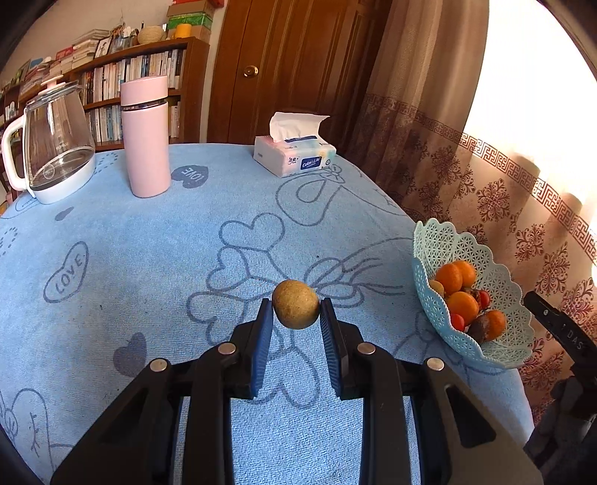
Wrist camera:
Question: At which pixel can you see a round tan fruit, and how far away, in centimetres? If it isn't there, say "unknown".
Answer: (295,304), 11.2 centimetres

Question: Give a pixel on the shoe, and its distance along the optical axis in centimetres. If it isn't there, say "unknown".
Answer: unknown

Question: Give a pixel on a pink flask, and its distance along the optical axis in centimetres. If it isn't there, say "unknown".
Answer: (146,135), 21.1 centimetres

Question: Give the 3D distance separating the spot at (302,176) and the tissue pack at (294,159). (in centimetres)
If it isn't there, say "unknown".
Answer: ~3.6 centimetres

Question: which one closer to camera, the spot at (432,307) or the spot at (304,242)?
Answer: Closer: the spot at (432,307)

